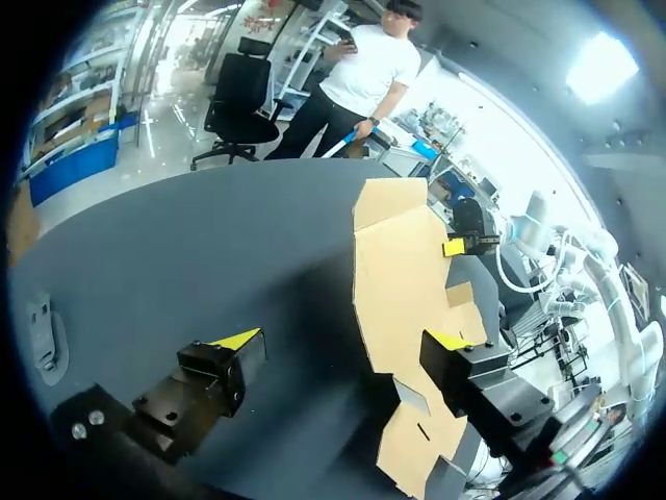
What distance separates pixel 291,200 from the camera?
38.7cm

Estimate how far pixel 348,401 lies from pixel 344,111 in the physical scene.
132.4cm

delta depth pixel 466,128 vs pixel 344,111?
216.2cm

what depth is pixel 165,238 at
21.7cm

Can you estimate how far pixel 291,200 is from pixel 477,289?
54.4cm

